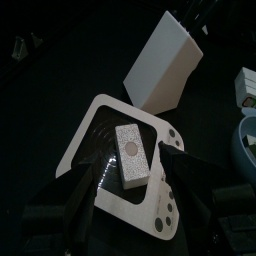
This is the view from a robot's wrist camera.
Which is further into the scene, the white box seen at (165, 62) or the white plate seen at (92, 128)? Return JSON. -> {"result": "white box"}
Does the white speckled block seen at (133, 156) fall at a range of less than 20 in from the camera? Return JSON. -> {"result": true}
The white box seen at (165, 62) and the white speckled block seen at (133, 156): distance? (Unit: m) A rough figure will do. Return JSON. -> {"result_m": 0.16}
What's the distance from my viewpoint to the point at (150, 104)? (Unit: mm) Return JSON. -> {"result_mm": 333}
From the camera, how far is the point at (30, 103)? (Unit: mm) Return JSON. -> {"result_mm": 346}
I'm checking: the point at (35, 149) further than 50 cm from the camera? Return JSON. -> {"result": false}
